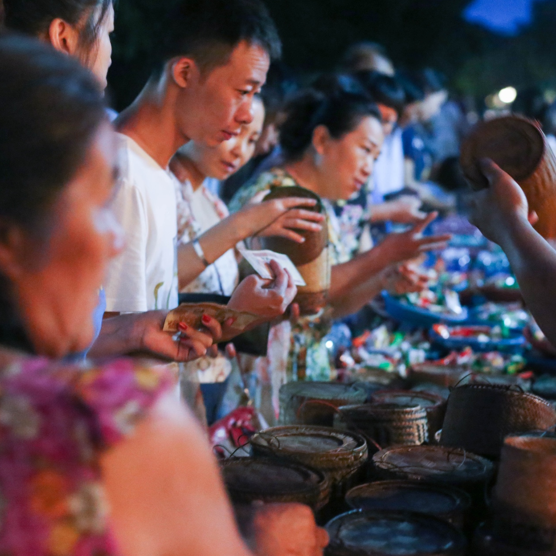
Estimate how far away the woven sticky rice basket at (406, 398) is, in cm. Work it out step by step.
Opposite edges: (371, 394), (434, 436)
Real size ≈ 25.7 cm
Size in the image = √((434 - 371)² + (436 - 394)²) = 76 px
Focal length ≈ 780 px
Depth = focal length × real size / size in the image = 780 × 25.7 / 76 = 263.8 cm
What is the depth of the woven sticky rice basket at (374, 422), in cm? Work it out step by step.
Opposite edges: (333, 424), (427, 424)
Real size ≈ 27.2 cm
Size in the image = 427 - 333 = 94 px
Depth = focal length × real size / size in the image = 780 × 27.2 / 94 = 225.7 cm
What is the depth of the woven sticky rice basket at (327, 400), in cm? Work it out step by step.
Opposite edges: (279, 398), (366, 400)
Real size ≈ 28.7 cm
Size in the image = √((366 - 279)² + (400 - 398)²) = 87 px
Depth = focal length × real size / size in the image = 780 × 28.7 / 87 = 257.3 cm
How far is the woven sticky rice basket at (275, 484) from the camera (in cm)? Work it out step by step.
Opposite edges: (223, 477), (329, 488)
Real size ≈ 24.6 cm
Size in the image = √((329 - 223)² + (488 - 477)²) = 107 px
Depth = focal length × real size / size in the image = 780 × 24.6 / 107 = 179.3 cm
